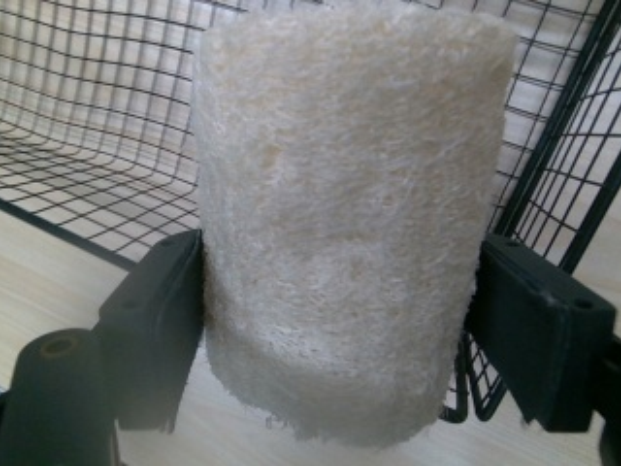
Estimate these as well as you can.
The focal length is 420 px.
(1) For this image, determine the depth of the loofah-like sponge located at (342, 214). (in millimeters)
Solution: 67
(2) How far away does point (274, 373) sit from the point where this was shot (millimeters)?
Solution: 81
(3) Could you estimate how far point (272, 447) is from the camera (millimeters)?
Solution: 247
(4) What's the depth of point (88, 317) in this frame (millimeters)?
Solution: 270
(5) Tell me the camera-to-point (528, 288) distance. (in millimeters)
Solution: 77
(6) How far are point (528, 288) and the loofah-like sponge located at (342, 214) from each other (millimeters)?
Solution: 37
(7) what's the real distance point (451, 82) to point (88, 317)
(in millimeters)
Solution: 277
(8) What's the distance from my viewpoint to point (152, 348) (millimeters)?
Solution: 67
